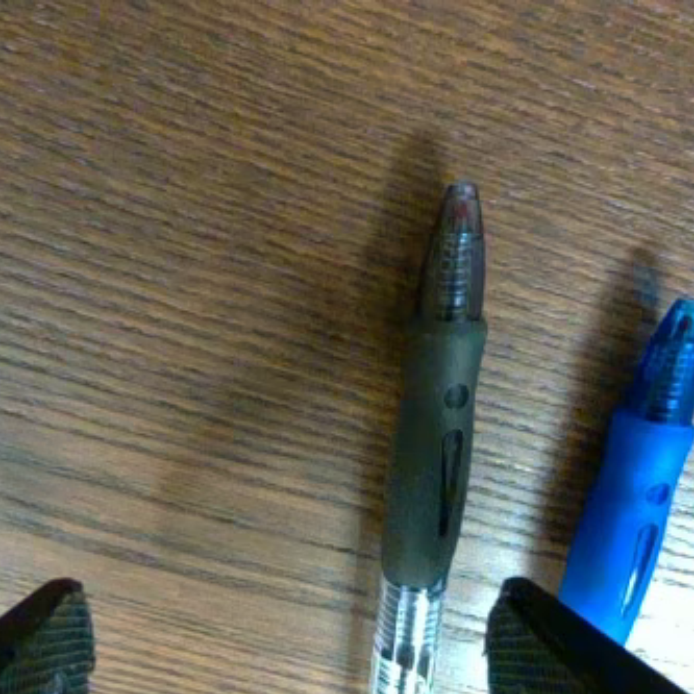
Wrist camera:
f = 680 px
Distance from the jaw tips to the blue pen at x=622, y=528 along the approach axis? Use a full sentence.
The remaining forward travel before the fingers are even with the blue pen at x=622, y=528 is 0.8 cm.

The blue pen at x=622, y=528: left or right of the hand? Use a full sentence.
To center on the blue pen at x=622, y=528, the arm must translate right.

